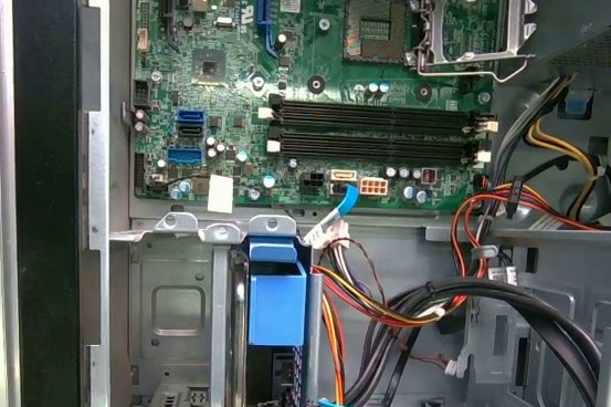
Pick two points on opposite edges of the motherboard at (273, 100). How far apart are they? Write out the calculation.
Physical size ~ 24.7 cm
Endpoints: (133, 99), (491, 104)
Apparent size = sqrt((491 - 133)**2 + (104 - 99)**2) = 358 px
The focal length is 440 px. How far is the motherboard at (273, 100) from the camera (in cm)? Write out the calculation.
Depth = focal length * physical size / apparent size = 440 * 24.7 / 358 = 30.4 cm
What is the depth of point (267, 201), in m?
0.300
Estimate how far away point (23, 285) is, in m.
0.138
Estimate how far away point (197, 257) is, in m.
0.313
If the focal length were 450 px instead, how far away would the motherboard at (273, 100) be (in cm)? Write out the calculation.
Depth = focal length * physical size / apparent size = 450 * 24.7 / 358 = 31.0 cm
